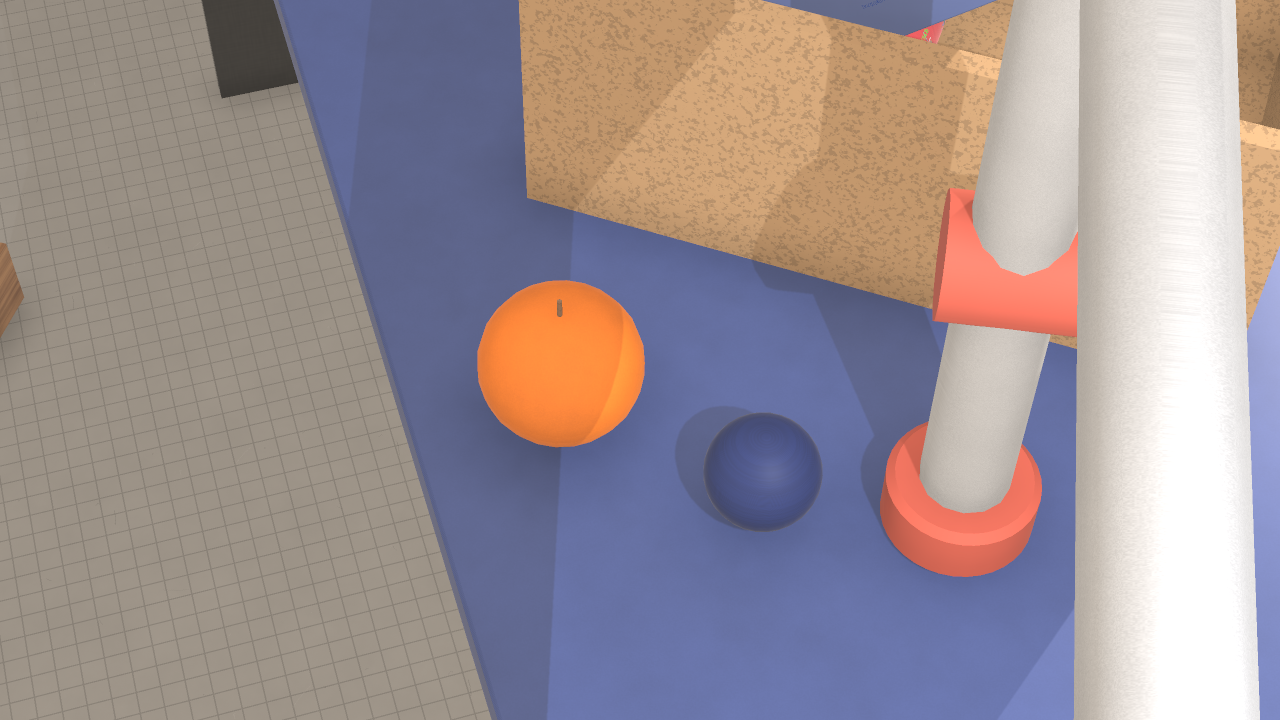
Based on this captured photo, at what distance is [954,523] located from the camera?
0.985 metres

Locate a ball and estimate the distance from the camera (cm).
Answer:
[762, 472], 98.1 cm

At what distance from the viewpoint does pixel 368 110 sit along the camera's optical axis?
119.2 centimetres

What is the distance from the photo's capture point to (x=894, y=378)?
1081 mm

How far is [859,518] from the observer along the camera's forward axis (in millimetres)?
1028

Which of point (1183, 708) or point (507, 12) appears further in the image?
point (507, 12)

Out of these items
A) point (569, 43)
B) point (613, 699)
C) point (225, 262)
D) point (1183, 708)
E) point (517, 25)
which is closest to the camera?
point (1183, 708)

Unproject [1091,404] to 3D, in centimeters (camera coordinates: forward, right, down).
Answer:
(53.1, 11.3, 1.1)

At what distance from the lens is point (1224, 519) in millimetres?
506

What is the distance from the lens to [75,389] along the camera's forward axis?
203.3cm

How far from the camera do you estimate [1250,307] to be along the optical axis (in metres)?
1.028

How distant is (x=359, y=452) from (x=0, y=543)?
33.3 centimetres

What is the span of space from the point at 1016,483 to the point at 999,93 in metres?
0.258

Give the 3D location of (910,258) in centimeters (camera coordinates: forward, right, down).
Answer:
(108.5, 13.8, -5.2)

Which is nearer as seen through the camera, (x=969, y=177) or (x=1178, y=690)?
(x=1178, y=690)

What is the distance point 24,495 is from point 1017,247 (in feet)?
4.385

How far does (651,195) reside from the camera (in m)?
1.117

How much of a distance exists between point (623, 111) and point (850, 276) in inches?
5.85
